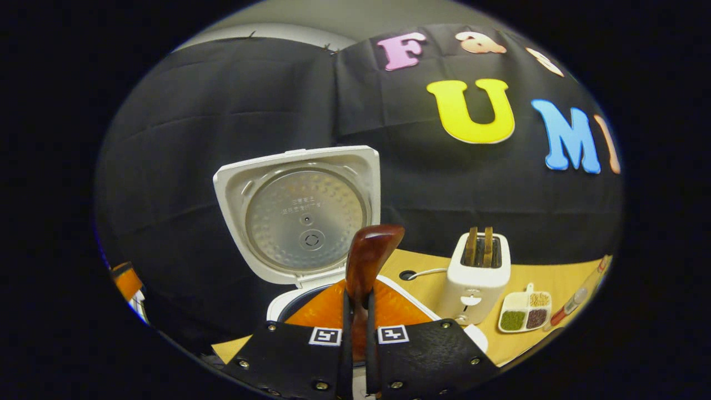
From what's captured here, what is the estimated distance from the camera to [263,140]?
74.6 cm

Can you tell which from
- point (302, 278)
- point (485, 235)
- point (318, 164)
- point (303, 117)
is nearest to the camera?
point (318, 164)

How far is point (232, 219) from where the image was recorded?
18.6 centimetres

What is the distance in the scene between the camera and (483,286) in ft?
0.715

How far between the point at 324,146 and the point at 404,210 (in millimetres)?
559

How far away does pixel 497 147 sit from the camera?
47.5 centimetres

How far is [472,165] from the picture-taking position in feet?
1.831

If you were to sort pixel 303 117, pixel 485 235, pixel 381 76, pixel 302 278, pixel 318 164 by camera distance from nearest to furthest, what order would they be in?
pixel 318 164 → pixel 302 278 → pixel 485 235 → pixel 381 76 → pixel 303 117

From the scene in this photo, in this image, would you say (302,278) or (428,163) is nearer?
(302,278)

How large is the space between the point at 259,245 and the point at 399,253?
541mm

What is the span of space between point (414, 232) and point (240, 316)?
107.8 cm

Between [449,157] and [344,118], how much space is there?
1.829ft

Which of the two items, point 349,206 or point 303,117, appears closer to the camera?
point 349,206

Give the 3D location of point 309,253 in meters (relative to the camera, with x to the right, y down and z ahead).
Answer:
(-0.072, 0.087, 0.257)

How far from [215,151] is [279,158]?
74.0 cm

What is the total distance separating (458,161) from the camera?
0.589 metres

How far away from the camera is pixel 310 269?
263 millimetres

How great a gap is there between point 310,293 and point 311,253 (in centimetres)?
8.2

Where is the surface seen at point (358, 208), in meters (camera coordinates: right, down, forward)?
(0.003, 0.009, 0.272)

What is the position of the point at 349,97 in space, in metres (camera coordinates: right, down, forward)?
(-0.035, -0.616, 0.775)

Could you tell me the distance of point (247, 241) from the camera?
0.206 metres

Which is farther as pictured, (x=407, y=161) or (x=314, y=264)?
(x=407, y=161)

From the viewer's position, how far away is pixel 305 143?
34.25 inches
